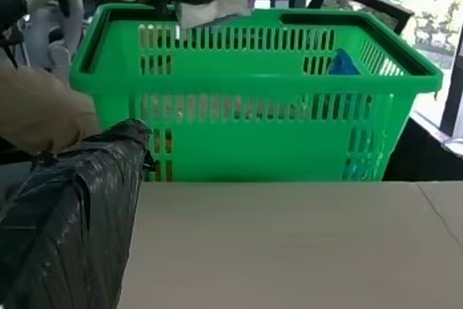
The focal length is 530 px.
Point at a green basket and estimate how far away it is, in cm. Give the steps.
Pixel: (318, 124)
Opposite edges: (81, 90), (413, 100)
Span in the image = sqrt((413 - 81)^2 + (100 - 90)^2) = 332 px
Actual span ≈ 35.7 cm
Depth = focal length * actual span / span in the image = 530 * 35.7 / 332 = 57.0 cm
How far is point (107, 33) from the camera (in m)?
0.701
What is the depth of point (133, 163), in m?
0.093
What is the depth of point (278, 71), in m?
0.797
